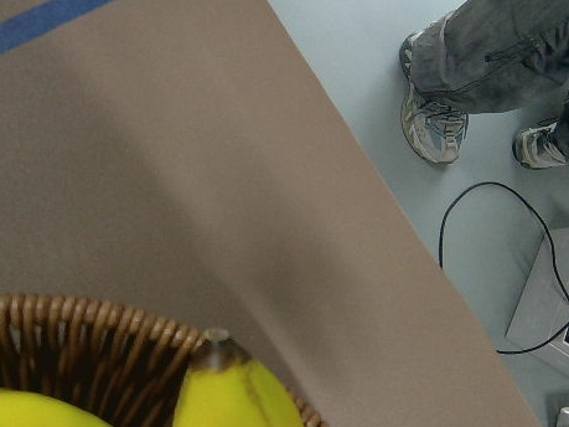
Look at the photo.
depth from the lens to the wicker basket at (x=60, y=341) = 0.17 meters
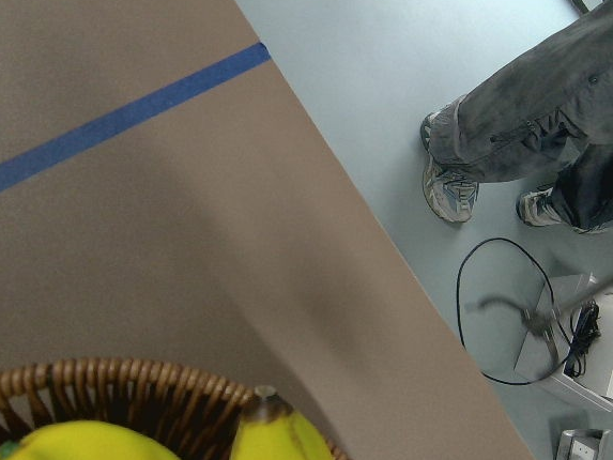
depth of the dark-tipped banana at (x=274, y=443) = 0.14 meters
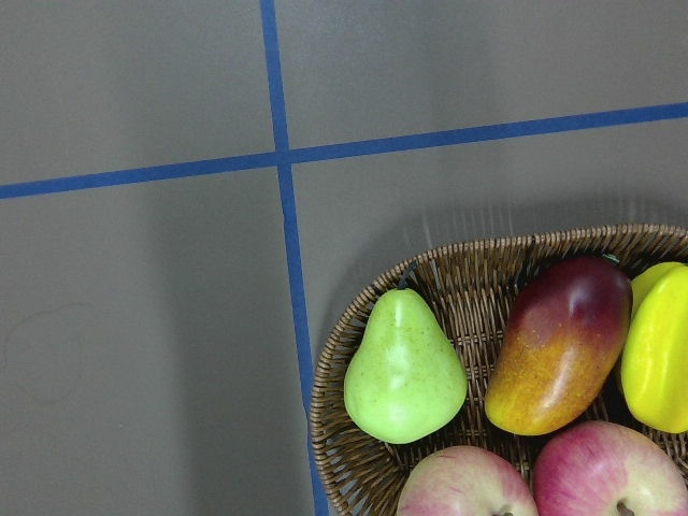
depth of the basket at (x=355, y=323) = 0.33 meters
